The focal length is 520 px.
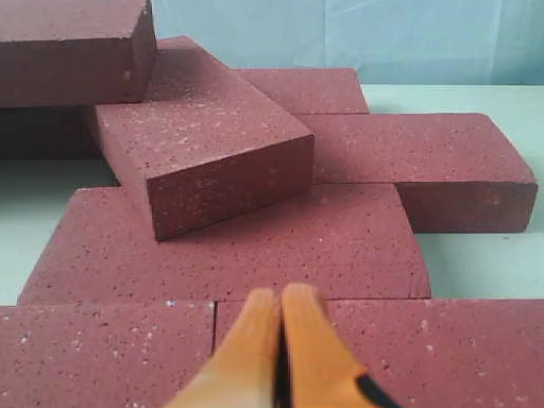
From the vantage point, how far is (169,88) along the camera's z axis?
0.414m

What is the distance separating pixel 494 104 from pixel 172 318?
0.493 meters

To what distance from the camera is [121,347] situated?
0.889 feet

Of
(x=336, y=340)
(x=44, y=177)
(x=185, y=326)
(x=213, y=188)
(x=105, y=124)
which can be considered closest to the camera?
(x=336, y=340)

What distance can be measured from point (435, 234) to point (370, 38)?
1.131ft

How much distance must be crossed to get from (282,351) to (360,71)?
25.35 inches

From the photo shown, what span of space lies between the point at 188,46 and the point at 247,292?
0.935 ft

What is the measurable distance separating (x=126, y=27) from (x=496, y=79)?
1.682ft

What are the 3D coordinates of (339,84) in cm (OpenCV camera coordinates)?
(7.1, -12.6, 54.4)

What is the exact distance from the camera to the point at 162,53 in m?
0.478

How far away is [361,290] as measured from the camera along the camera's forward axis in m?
0.302

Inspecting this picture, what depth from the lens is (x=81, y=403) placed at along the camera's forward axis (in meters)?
0.247

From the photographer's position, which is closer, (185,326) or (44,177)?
(185,326)

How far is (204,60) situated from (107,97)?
0.364ft

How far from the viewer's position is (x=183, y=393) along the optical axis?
0.248 ft

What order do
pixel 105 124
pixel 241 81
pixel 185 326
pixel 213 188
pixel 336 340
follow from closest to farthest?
pixel 336 340 → pixel 185 326 → pixel 213 188 → pixel 105 124 → pixel 241 81

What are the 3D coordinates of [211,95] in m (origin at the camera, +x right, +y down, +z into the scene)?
(-0.046, -0.084, 0.405)

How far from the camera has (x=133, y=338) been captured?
27.6cm

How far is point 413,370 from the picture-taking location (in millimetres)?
259

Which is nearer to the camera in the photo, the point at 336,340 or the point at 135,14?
the point at 336,340

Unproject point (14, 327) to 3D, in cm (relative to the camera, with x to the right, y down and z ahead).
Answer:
(-13.5, 6.5, 28.4)

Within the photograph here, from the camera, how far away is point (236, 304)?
29.4 centimetres
